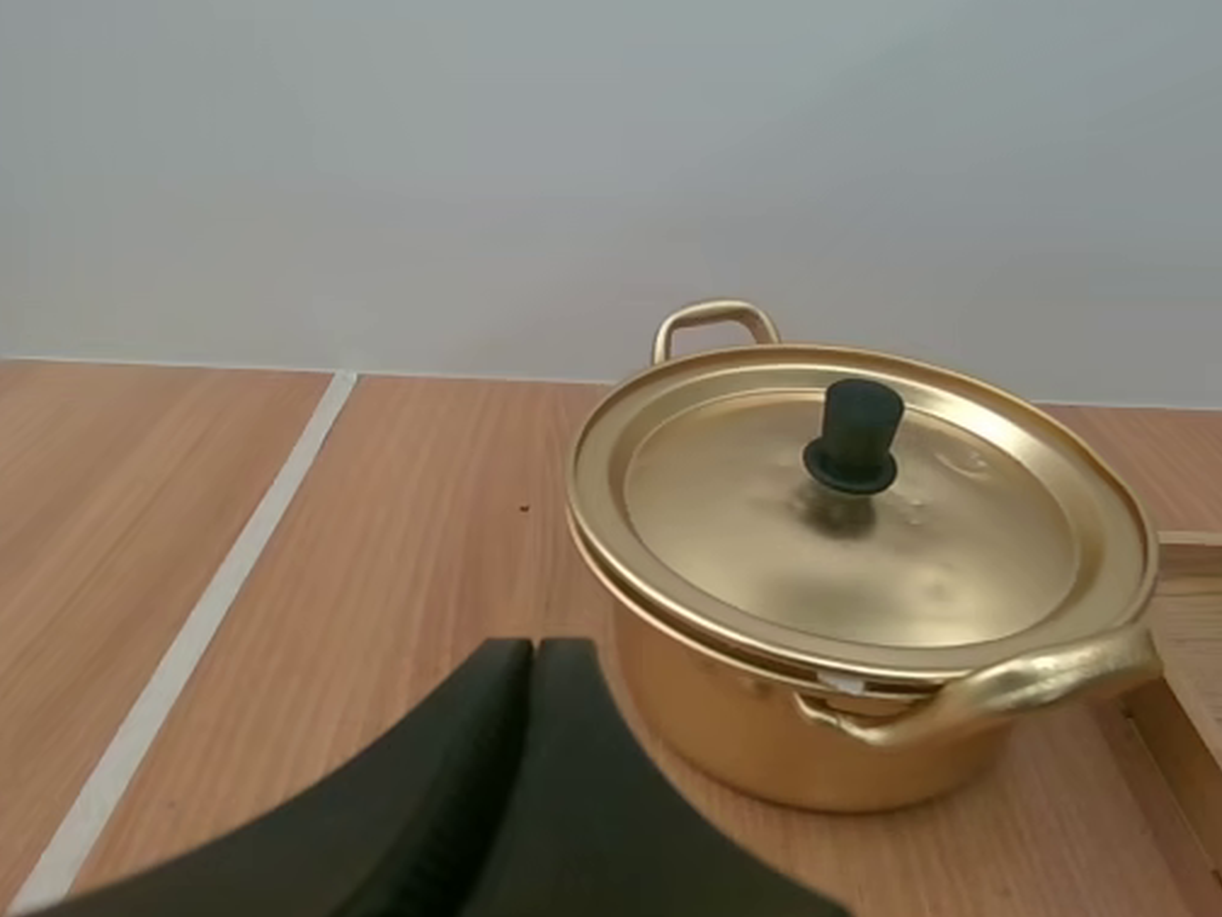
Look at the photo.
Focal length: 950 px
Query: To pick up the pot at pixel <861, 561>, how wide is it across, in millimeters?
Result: My estimate is 153 millimeters.
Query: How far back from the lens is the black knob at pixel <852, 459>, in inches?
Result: The black knob at pixel <852, 459> sits about 10.7 inches away.
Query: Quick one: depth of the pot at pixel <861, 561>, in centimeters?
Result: 25.2 centimeters or so.
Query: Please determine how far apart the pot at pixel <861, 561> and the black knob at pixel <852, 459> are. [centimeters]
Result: Around 3.3 centimeters, point to point.
